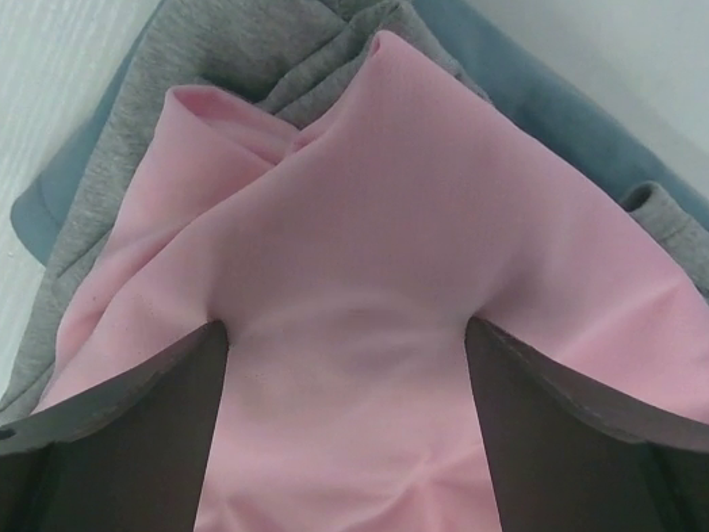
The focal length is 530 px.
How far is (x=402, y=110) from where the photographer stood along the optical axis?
0.115 m

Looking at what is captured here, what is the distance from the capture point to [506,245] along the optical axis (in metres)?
0.136

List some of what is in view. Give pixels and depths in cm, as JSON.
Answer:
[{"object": "light pink t-shirt", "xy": [429, 211], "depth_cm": 13.1}, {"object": "grey-blue t-shirt", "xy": [551, 90], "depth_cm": 16.7}]

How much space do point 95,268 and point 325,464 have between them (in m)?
0.100

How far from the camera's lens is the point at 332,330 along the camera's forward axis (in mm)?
152

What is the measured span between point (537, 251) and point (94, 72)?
0.535ft

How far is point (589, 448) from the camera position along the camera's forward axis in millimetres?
74

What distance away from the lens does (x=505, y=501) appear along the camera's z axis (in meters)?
0.115

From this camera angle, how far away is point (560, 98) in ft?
0.552

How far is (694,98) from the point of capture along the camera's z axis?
7.85 inches

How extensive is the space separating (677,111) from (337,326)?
0.157m

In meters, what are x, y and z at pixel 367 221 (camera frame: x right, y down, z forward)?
(0.003, -0.011, 0.131)

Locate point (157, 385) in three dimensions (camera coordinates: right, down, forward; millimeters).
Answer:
(-37, 22, 99)

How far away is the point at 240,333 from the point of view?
15.0cm

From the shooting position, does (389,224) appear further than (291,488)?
No

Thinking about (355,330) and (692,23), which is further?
(692,23)

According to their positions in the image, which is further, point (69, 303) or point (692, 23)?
point (692, 23)

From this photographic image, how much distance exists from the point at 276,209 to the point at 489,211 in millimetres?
52
